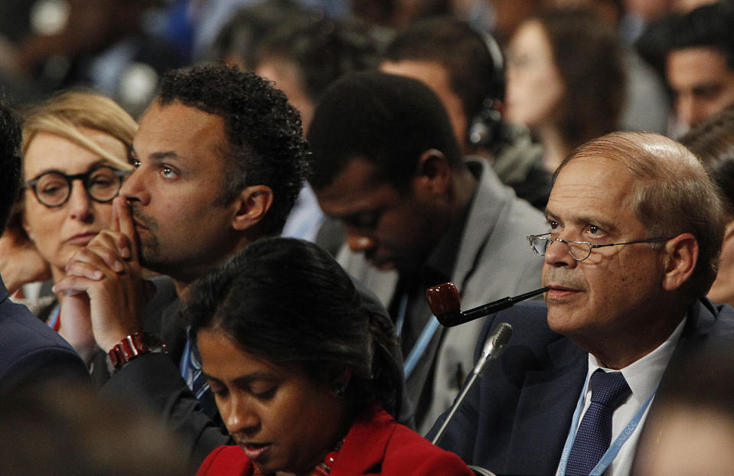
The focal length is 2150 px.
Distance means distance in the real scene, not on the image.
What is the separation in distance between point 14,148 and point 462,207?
2.76m

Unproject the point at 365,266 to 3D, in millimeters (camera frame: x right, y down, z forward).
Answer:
(-5, 101, 7578)

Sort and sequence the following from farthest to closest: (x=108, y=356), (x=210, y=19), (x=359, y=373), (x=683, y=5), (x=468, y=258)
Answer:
(x=210, y=19), (x=683, y=5), (x=468, y=258), (x=108, y=356), (x=359, y=373)

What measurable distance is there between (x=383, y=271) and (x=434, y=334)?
0.63 m

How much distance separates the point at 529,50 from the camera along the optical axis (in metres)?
11.3

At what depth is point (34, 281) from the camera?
6.98 m

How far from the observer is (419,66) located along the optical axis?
8984mm

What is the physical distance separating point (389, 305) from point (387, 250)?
34 centimetres

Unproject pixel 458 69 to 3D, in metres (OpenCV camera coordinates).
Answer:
(0.38, -0.70, 8.89)

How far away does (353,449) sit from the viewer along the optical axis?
406 centimetres

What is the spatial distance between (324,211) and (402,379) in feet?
7.47

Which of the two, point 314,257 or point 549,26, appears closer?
point 314,257

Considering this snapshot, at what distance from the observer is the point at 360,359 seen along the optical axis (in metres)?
4.12

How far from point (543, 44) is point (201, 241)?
5839mm

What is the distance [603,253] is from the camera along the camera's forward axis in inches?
174

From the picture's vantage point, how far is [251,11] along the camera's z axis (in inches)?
479

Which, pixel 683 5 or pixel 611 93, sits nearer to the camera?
pixel 611 93

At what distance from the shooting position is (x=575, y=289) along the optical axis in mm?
4480

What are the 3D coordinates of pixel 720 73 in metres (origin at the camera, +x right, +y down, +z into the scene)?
(1.49, -0.69, 9.05)

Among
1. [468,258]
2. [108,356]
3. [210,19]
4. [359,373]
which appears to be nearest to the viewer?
[359,373]

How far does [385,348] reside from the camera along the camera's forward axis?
171 inches

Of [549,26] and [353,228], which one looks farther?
[549,26]

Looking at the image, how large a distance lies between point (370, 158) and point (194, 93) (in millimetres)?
1161
